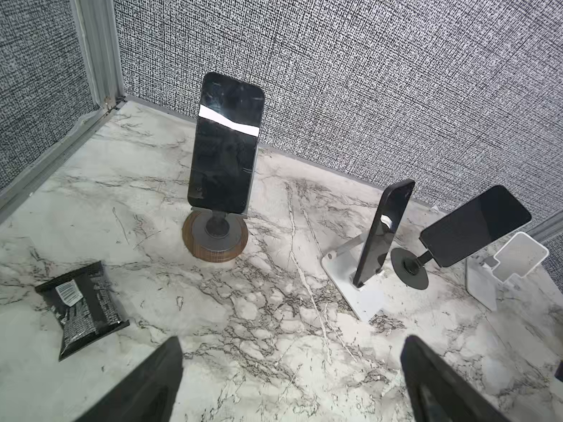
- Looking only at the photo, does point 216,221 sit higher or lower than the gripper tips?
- higher
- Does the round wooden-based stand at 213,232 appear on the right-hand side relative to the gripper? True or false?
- false
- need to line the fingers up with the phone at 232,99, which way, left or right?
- left
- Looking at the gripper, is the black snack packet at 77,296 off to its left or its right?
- left
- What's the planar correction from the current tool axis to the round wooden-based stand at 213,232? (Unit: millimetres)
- 109 millimetres to the left and 90 millimetres down
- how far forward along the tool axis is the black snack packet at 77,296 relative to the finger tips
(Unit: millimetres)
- 118 millimetres
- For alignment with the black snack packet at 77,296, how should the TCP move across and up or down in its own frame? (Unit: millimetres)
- 209 millimetres to the left and 86 millimetres down
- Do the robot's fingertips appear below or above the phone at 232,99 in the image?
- below
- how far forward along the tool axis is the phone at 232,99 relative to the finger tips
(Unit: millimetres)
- 243 millimetres
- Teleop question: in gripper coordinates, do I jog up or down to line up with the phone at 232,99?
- up
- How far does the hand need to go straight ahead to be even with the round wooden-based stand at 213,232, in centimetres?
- 23.8 centimetres
